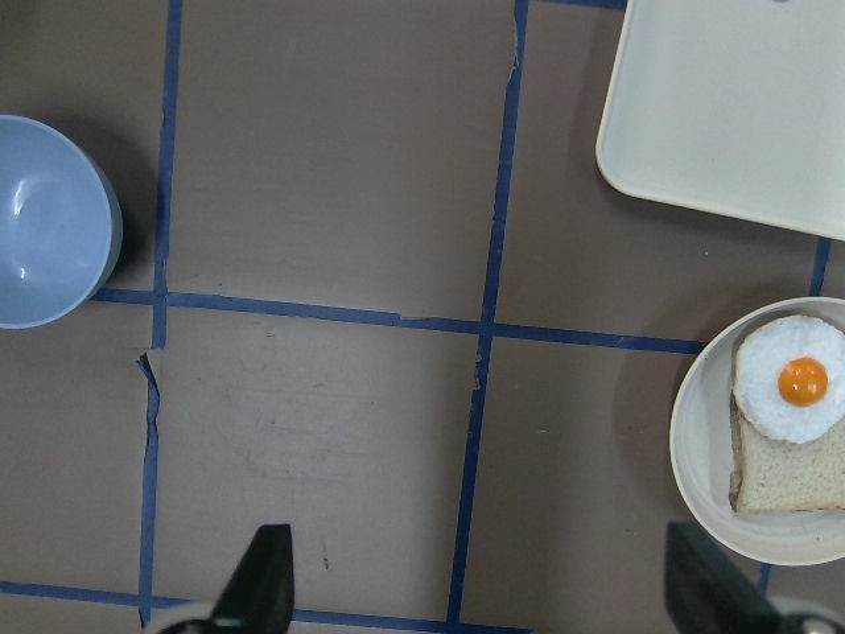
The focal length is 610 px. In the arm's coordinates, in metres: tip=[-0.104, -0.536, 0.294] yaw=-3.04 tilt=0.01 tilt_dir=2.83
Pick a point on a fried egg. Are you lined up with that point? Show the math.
Fried egg: at (790, 362)
Spot straight below the gripper: (439, 353)
Gap right in the image ≈ 0.246 m
Gap up in the image ≈ -0.004 m
Image right, in the arm's axes = (cos(yaw), sin(yaw)) = (cos(-3.04), sin(-3.04)) = (-0.995, -0.101)
Image up, in the arm's axes = (-sin(yaw), cos(yaw)) = (0.101, -0.995)
Move = gap right × image right + gap up × image up = 0.246 × (-0.995, -0.101) + (-0.004) × (0.101, -0.995) = (-0.245, -0.021) m
Target = tip + move = (-0.104, -0.536) + (-0.245, -0.021) = (-0.349, -0.557) m
Length of the move = √((-0.245)² + (-0.021)²) = 0.246 m
Lined up (within 0.02 m)? 0.246 ≥ 0.02, so no
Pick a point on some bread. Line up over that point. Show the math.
Bread: at (779, 474)
Spot straight below the gripper: (439, 353)
Gap right in the image ≈ 0.250 m
Gap up in the image ≈ -0.091 m
Image right, in the arm's axes = (cos(yaw), sin(yaw)) = (cos(-3.04), sin(-3.04)) = (-0.995, -0.101)
Image up, in the arm's axes = (-sin(yaw), cos(yaw)) = (0.101, -0.995)
Move = gap right × image right + gap up × image up = 0.250 × (-0.995, -0.101) + (-0.091) × (0.101, -0.995) = (-0.258, 0.065) m
Target = tip + move = (-0.104, -0.536) + (-0.258, 0.065) = (-0.362, -0.471) m
Length of the move = √((-0.258)² + 0.065²) = 0.266 m
Lined up before moving (within 0.02 m)? 0.266 ≥ 0.02, so no
